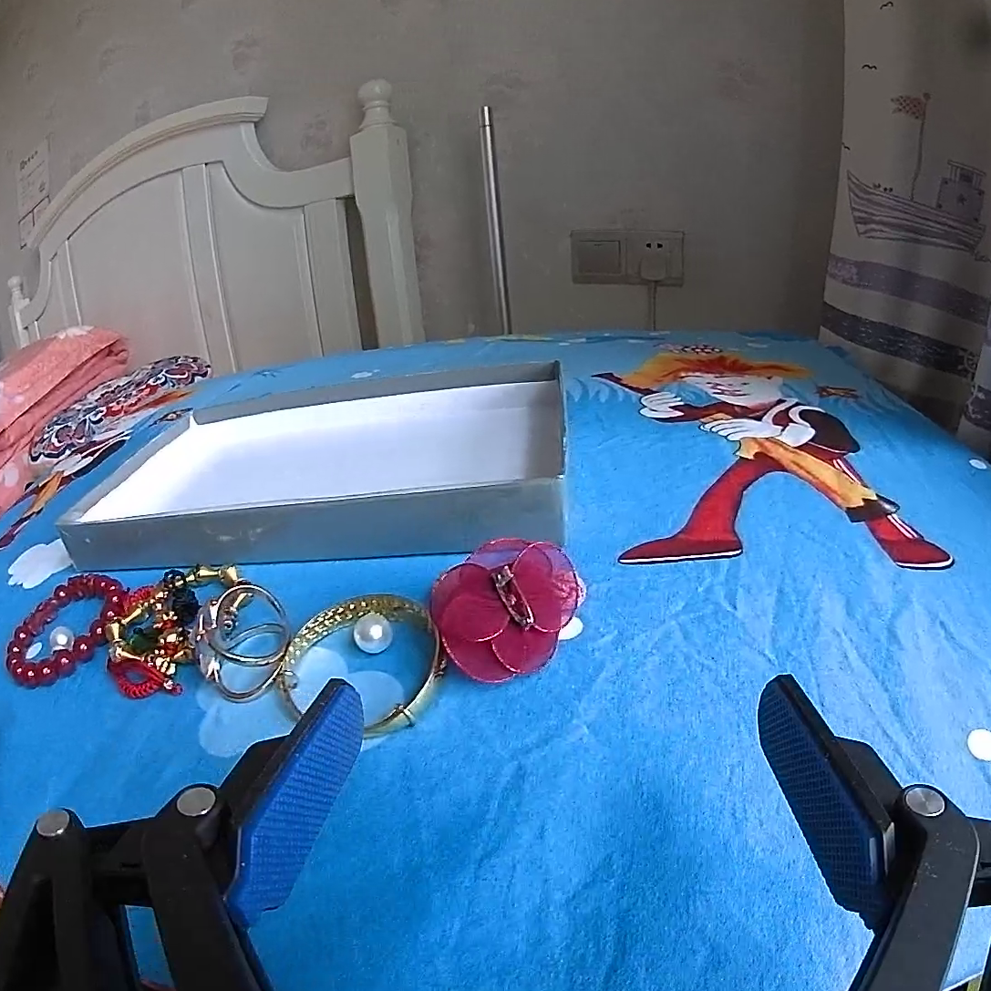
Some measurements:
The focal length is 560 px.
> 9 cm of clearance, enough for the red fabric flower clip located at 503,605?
Yes
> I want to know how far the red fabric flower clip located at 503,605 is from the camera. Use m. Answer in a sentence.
Seen from the camera, the red fabric flower clip located at 503,605 lies at a depth of 0.173 m.
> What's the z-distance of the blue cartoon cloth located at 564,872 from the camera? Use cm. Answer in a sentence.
Measured from the camera, the blue cartoon cloth located at 564,872 is 12.0 cm away.
